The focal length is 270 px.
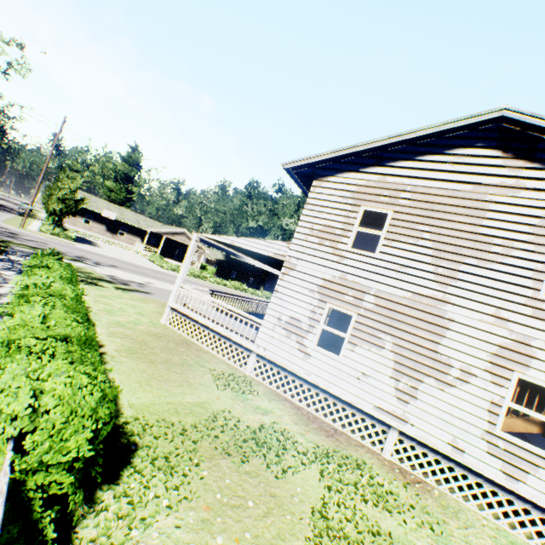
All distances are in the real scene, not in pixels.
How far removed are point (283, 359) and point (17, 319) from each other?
23.9 ft

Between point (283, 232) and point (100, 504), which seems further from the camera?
point (283, 232)

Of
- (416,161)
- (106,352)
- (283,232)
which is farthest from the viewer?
(283,232)

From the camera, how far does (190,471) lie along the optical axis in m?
4.67

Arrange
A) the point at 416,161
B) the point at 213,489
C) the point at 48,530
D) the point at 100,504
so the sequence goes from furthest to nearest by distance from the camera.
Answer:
1. the point at 416,161
2. the point at 213,489
3. the point at 100,504
4. the point at 48,530

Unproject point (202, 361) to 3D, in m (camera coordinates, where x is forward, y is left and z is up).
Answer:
(9.75, 2.51, -3.18)

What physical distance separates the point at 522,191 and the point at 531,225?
989 millimetres

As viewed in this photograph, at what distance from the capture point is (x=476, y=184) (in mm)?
7883

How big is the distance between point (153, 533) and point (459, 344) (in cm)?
773

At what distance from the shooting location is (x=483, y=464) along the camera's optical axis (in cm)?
666

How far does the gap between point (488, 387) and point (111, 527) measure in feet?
27.0

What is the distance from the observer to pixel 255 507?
4.44 meters

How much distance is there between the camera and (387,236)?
28.7 feet

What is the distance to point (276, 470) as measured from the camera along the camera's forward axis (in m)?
5.48

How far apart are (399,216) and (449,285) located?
2541 mm

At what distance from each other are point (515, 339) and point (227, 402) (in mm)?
7597

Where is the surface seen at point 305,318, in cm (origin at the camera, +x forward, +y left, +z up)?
(947, -114, -161)

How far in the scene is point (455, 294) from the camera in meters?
7.60

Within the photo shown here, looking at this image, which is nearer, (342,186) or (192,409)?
(192,409)

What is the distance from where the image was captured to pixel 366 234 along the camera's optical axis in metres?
14.1

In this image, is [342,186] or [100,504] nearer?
[100,504]

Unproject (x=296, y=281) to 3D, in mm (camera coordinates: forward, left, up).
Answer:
(9898, -882, -325)

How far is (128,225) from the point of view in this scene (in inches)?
1789
